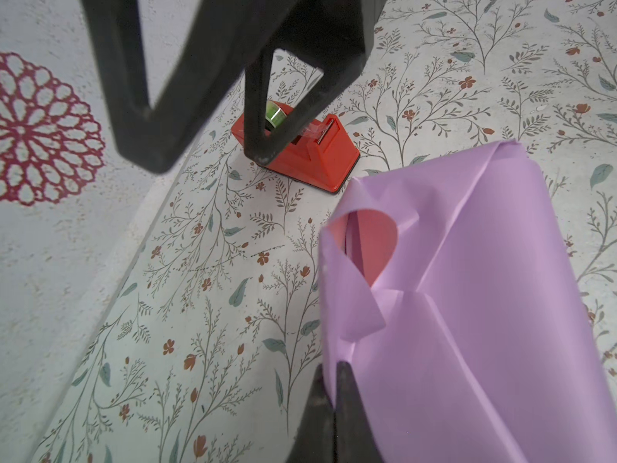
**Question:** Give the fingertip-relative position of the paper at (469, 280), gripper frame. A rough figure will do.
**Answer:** 5 centimeters right, 3 centimeters up, 2 centimeters forward

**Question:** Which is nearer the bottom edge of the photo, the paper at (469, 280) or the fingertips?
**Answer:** the fingertips

